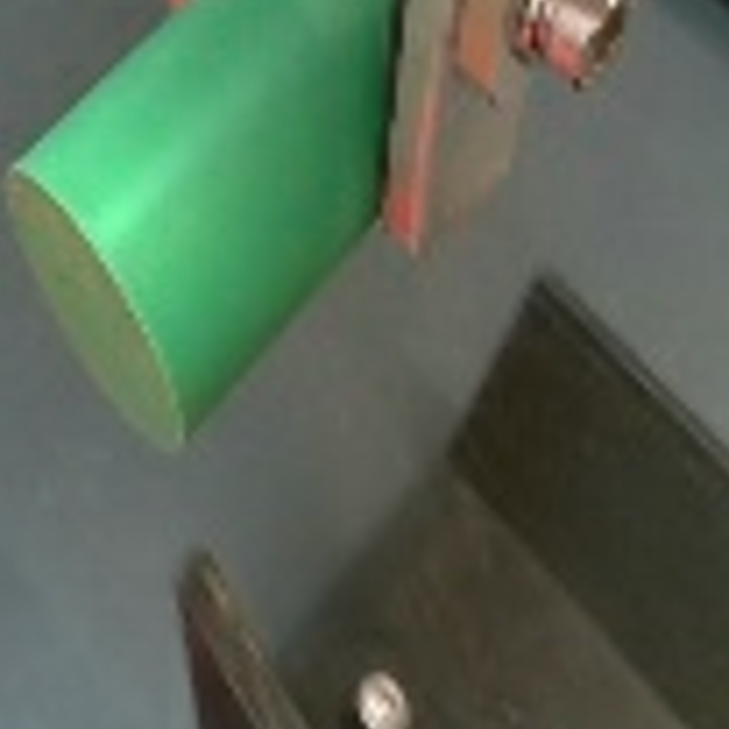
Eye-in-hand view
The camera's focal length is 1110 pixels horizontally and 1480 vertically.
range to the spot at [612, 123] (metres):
0.317
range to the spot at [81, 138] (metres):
0.125
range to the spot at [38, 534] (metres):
0.256
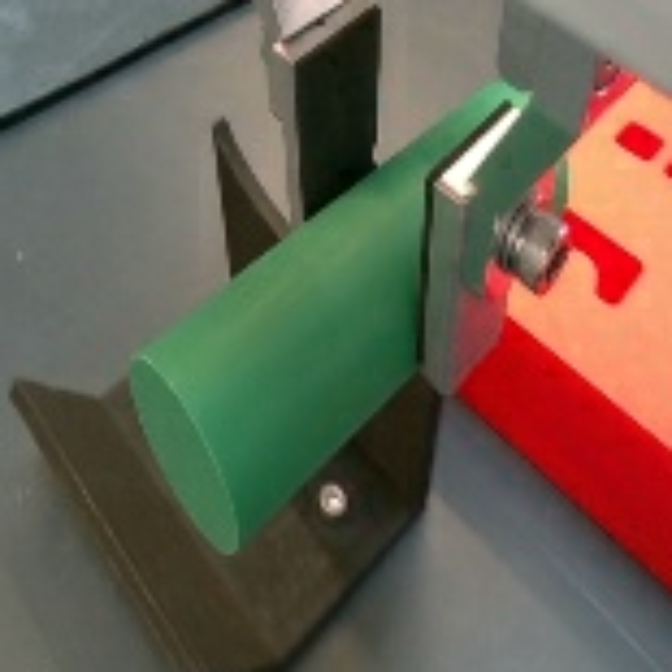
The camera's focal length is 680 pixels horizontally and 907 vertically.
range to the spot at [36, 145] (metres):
0.385
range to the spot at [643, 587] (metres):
0.248
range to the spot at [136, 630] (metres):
0.241
